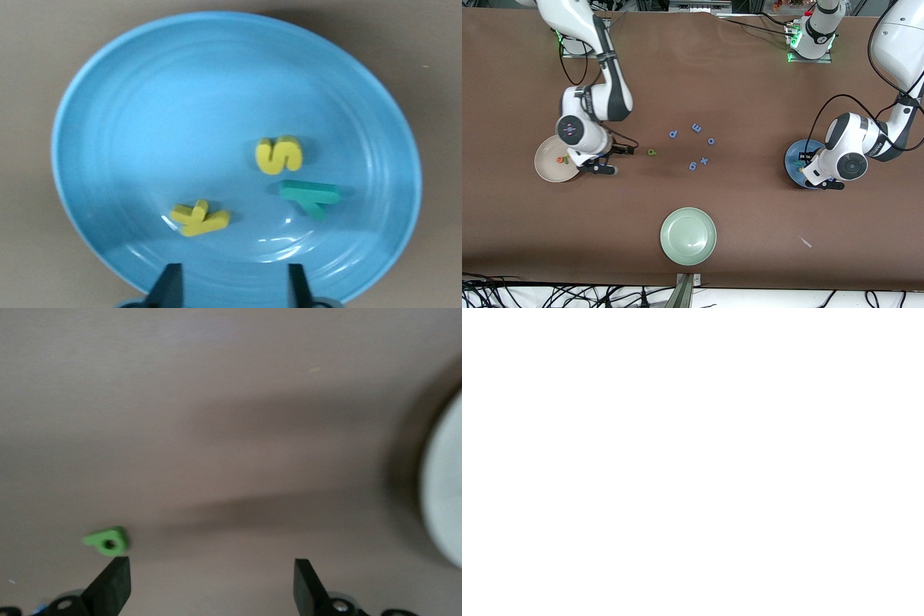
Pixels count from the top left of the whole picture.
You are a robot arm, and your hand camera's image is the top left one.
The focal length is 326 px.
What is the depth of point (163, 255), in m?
0.22
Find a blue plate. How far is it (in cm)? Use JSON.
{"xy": [136, 95], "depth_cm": 16.9}
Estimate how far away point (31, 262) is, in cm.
25.4
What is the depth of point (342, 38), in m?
0.16
